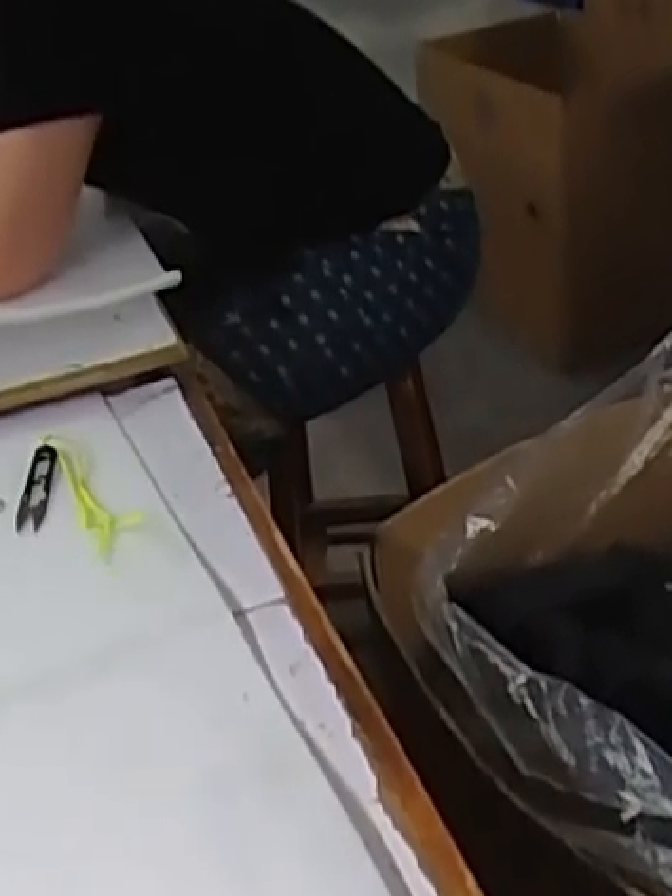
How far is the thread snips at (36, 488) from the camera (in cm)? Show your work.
Edge pixels: (43, 443), (21, 533)
Real size ≈ 7.3 cm
Size in the image = √((43 − 21)² + (533 − 443)²) = 93 px
Focal length ≈ 1120 px
Distance from the camera = focal length × real size / size in the image = 1120 × 7.3 / 93 = 87.9 cm
